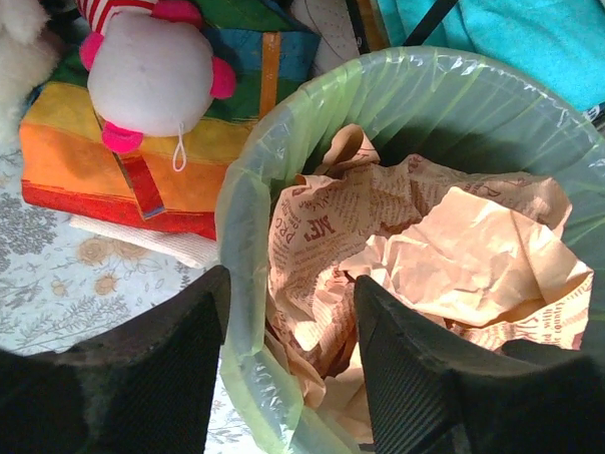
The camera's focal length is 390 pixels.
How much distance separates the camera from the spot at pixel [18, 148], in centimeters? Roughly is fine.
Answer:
39 cm.
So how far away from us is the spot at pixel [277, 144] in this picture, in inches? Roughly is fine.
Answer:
7 in.
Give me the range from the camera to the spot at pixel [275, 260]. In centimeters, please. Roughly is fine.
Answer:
20 cm.
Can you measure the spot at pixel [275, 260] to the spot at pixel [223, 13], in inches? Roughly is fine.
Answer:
11 in.
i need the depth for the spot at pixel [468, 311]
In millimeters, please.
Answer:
184 mm.
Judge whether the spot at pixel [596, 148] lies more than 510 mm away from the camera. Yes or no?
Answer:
No.
